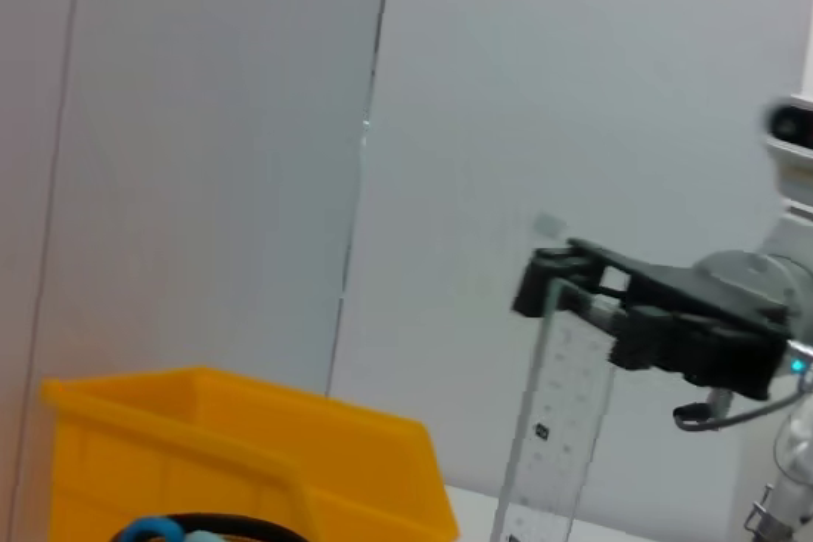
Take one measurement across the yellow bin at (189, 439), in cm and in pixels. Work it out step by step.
Physical span ≈ 24.1 cm
Edge pixels: (53, 472), (454, 522)
Span in pixels = √((454 - 53)² + (522 - 472)²) = 404 px
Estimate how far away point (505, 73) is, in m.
0.877
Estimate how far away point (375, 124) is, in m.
0.918
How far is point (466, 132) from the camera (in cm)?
88.9
